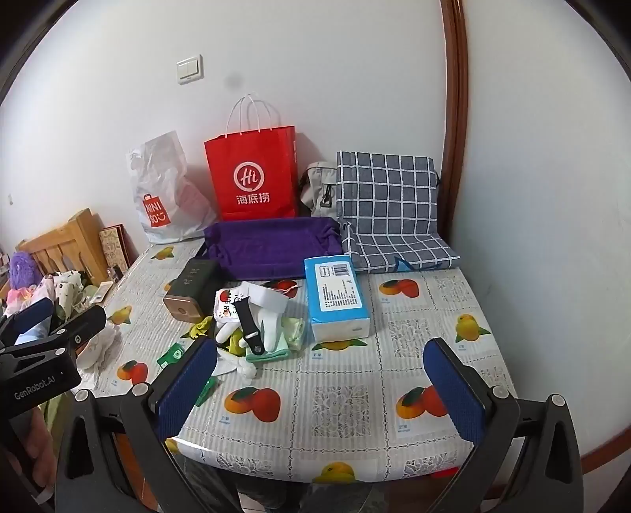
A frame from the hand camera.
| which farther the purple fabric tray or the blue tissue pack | The purple fabric tray. |
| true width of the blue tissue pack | 8.9cm. |
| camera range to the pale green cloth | 37.0cm. |
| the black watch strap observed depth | 35.1cm. |
